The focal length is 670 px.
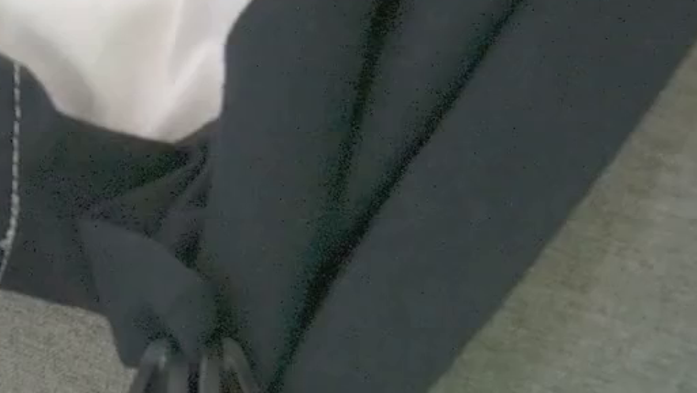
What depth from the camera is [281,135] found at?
0.107 m

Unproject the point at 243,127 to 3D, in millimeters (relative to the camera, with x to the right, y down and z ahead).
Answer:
(-17, -11, 107)

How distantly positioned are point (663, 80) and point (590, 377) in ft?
0.174

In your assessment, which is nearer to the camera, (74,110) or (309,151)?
(309,151)

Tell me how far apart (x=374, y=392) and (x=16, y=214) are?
7.3cm

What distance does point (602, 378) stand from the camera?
13.4 cm

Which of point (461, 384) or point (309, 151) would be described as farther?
point (461, 384)

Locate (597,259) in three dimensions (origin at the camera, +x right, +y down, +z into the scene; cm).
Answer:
(4.3, 1.2, 13.0)

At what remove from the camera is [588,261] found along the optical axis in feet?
0.429

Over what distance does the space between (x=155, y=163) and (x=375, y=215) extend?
0.136 feet

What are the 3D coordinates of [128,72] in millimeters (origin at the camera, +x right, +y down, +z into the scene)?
(-43, -25, 129)

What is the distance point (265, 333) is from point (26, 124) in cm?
5.6

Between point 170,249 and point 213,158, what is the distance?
0.059 feet

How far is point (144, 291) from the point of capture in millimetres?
107

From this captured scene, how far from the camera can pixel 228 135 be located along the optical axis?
108 mm

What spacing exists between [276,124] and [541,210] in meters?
0.047

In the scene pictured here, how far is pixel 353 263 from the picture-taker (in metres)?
0.117

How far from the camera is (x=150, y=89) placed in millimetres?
128

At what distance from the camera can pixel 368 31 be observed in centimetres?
11.5

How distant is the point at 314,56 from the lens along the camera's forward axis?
0.350 ft
